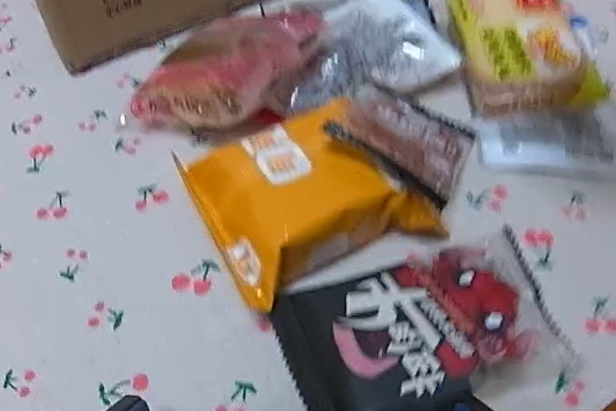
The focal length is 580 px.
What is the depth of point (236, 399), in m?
0.175
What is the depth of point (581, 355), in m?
0.177
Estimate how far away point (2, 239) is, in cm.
21.5
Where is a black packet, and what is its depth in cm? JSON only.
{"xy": [390, 350], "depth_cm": 16.3}
